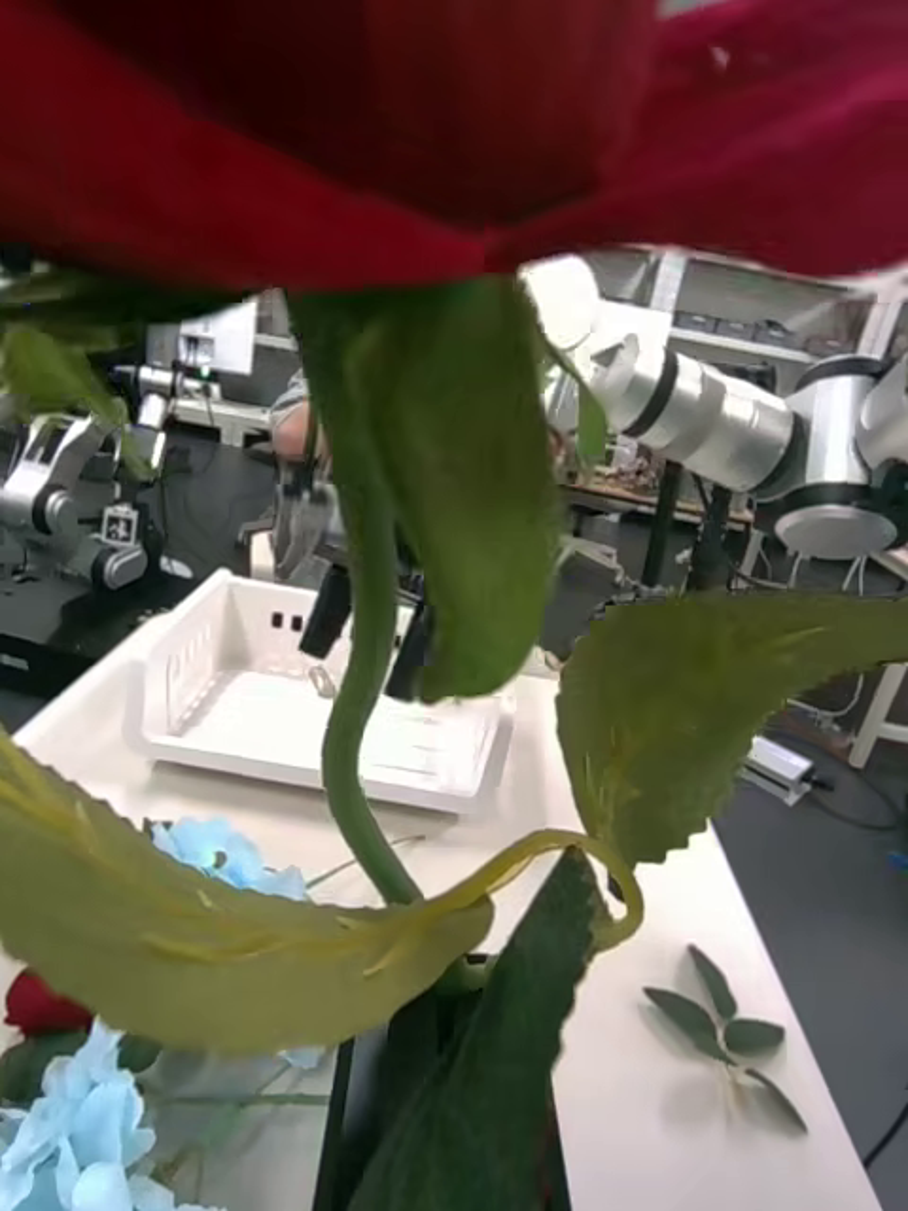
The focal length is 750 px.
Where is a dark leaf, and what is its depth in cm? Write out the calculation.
Pixel: (714, 981)
Edge pixels: (697, 946), (731, 1016)
Size in the image = sqrt((731 - 697)^2 + (1016 - 946)^2) = 78 px
Physical size: about 6.1 cm
Depth = focal length * physical size / size in the image = 750 * 6.1 / 78 = 58.7 cm
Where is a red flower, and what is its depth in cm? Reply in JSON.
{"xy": [29, 1003], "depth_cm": 42.2}
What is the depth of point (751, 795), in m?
2.288
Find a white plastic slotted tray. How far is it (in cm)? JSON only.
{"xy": [231, 674], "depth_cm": 90.7}
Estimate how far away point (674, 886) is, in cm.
69.8
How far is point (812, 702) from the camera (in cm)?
300.8
